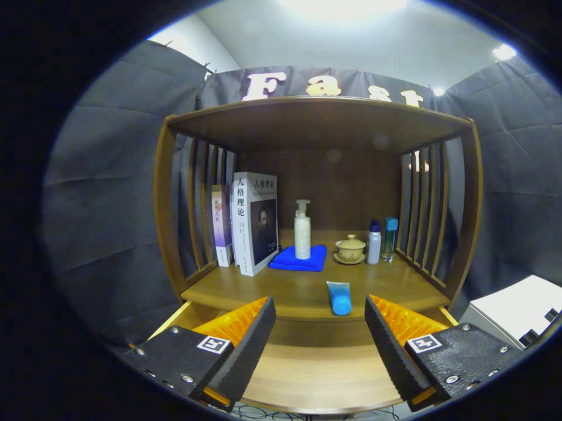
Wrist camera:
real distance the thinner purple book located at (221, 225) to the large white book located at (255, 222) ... 9 cm
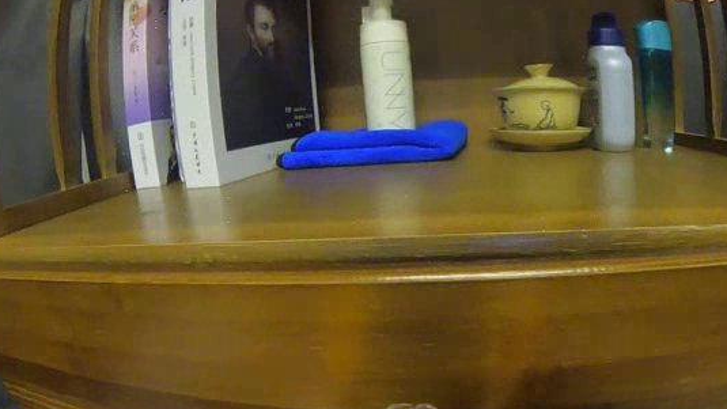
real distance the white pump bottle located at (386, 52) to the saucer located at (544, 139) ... 16 cm
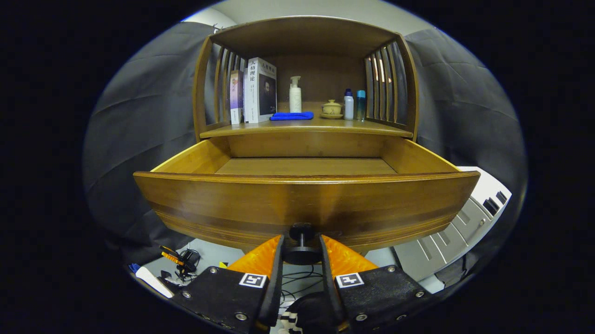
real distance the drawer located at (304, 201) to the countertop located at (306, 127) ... 23 cm
